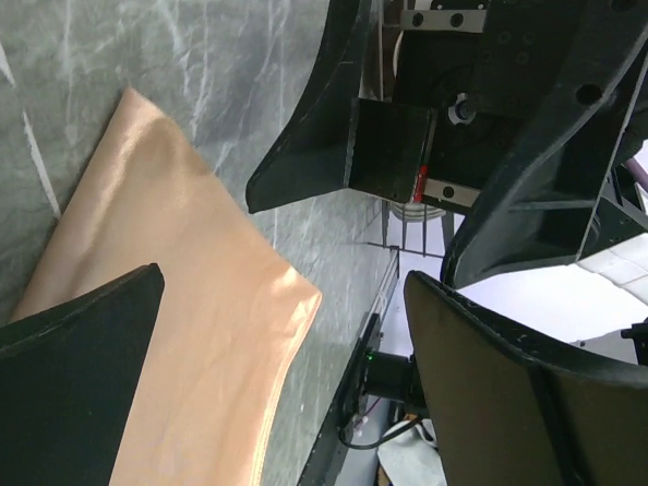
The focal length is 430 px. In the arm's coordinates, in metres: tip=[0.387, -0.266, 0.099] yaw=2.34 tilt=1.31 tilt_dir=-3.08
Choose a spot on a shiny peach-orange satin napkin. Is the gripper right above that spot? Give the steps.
Shiny peach-orange satin napkin: pixel (147, 204)
Going straight down, the gripper lands at: (108, 263)
Offset right in the picture ≈ 0.022 m
Offset up in the picture ≈ 0.024 m
Picture right, in the arm's axes = (cos(yaw), sin(yaw)) = (cos(2.34), sin(2.34)) = (-0.696, 0.718)
Picture up, in the arm's axes = (-sin(yaw), cos(yaw)) = (-0.718, -0.696)
Move = offset right × picture right + offset up × picture up = 0.022 × (-0.696, 0.718) + 0.024 × (-0.718, -0.696) = (-0.033, -0.001) m
Goal = tip + move = (0.387, -0.266) + (-0.033, -0.001) = (0.354, -0.267) m
Length of the move = √((-0.033)² + (-0.001)²) = 0.033 m
Lined up (within 0.02 m)? 0.033 ≥ 0.02, so no
